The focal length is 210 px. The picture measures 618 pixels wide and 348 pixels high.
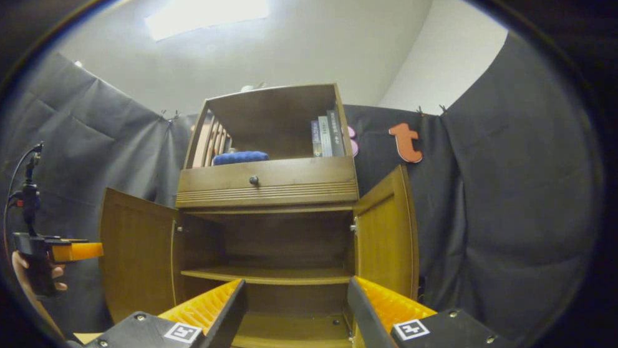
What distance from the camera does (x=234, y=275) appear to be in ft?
1.56

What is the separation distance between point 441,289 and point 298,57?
271.4 cm

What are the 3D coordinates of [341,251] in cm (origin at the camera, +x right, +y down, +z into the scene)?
(14.4, 37.0, 78.3)

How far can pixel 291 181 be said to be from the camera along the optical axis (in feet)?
1.73

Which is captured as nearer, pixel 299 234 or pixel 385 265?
pixel 385 265

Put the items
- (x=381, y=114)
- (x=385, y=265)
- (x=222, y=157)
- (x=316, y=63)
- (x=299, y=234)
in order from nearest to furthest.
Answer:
(x=385, y=265), (x=222, y=157), (x=299, y=234), (x=381, y=114), (x=316, y=63)

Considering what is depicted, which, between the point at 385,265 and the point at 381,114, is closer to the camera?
the point at 385,265

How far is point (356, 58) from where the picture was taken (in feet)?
6.79

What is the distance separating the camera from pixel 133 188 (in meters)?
0.64

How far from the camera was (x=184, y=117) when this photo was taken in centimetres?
108.1

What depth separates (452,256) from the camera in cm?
74.0

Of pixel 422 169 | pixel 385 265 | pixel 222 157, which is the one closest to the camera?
pixel 385 265

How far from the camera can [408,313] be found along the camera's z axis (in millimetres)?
75

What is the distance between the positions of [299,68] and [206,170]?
222.6 centimetres

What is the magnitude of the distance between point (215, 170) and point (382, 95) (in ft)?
9.50

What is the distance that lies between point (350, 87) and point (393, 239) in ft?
9.12

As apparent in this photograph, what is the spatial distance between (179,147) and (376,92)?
2690mm

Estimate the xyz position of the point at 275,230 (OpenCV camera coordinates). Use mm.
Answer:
(-141, 271, 812)

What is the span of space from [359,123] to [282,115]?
1.552 ft

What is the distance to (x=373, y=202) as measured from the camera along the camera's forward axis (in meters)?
0.36

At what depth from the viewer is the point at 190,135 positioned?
3.367 ft

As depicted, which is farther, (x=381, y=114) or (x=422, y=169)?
(x=381, y=114)

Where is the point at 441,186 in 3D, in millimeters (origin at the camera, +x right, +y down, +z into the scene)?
(716, 50, 909)
